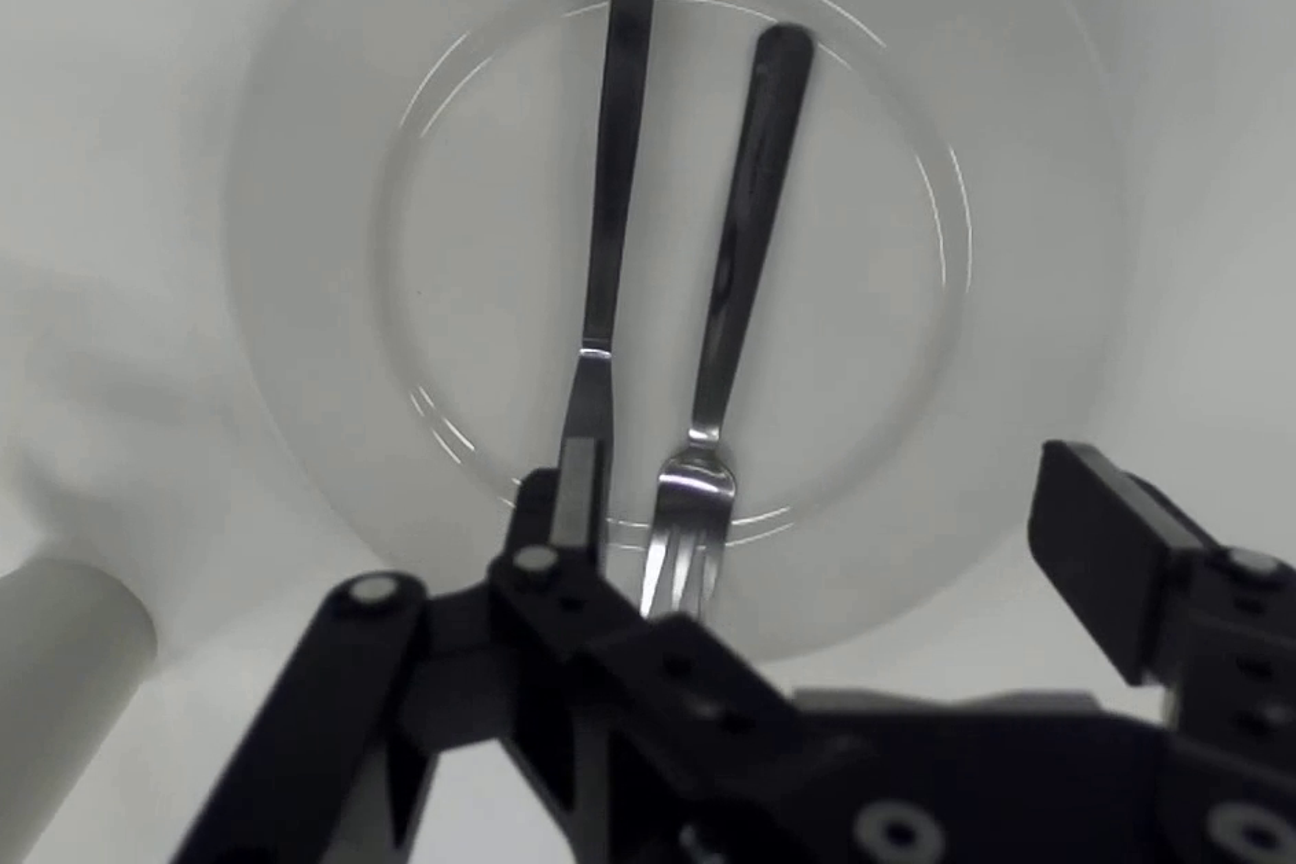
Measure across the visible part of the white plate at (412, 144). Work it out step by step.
Physical size ≈ 25.4 cm
Edge pixels: (228, 266), (1123, 266)
Size in pixels = 1123 - 228 = 895 px
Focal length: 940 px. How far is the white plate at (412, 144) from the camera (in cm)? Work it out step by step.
Depth = focal length × physical size / size in pixels = 940 × 25.4 / 895 = 26.7 cm
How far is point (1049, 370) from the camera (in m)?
0.271
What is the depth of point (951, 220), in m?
0.269
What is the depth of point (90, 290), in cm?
31.1
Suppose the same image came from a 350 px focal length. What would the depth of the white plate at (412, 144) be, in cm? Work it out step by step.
Depth = focal length × physical size / size in pixels = 350 × 25.4 / 895 = 9.9 cm
